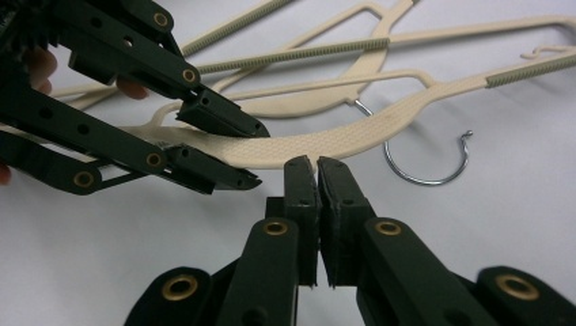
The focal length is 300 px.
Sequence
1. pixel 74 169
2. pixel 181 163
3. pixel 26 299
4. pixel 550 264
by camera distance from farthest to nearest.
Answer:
pixel 26 299
pixel 550 264
pixel 181 163
pixel 74 169

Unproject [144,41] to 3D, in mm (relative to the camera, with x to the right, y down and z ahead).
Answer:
(-54, -46, 111)

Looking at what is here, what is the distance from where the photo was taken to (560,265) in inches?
5.59

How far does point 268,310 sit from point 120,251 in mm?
157

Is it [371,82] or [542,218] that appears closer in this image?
[542,218]

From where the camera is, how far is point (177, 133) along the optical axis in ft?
0.438

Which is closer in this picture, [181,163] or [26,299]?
[181,163]

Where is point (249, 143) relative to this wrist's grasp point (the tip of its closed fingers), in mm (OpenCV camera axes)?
(-24, -16, 5)

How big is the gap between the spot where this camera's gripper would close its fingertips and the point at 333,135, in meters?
0.021

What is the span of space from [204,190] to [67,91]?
0.198m

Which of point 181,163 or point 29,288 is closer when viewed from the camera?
point 181,163

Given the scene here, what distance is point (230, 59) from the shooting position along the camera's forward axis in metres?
0.232

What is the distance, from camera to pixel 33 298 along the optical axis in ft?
0.535

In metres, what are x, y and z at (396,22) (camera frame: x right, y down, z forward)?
(0.086, -0.112, 0.232)

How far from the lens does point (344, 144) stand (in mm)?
112

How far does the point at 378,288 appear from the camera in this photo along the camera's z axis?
0.218 feet

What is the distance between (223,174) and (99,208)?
0.123m

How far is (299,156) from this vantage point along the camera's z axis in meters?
0.106

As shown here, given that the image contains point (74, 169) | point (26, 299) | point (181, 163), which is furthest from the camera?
point (26, 299)

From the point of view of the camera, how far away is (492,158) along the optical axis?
0.561 ft

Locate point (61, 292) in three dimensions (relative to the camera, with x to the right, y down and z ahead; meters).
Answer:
(-0.125, 0.072, 0.163)

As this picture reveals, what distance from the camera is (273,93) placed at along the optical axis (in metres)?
0.208

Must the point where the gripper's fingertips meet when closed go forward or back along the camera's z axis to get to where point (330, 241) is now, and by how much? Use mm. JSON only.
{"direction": "back", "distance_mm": 33}

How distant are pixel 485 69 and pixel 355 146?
0.154 metres

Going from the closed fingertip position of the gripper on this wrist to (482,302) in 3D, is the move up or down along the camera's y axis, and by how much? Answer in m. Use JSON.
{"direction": "down", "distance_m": 0.018}

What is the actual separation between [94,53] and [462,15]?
25.1 centimetres

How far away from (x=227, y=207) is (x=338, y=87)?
0.110 metres
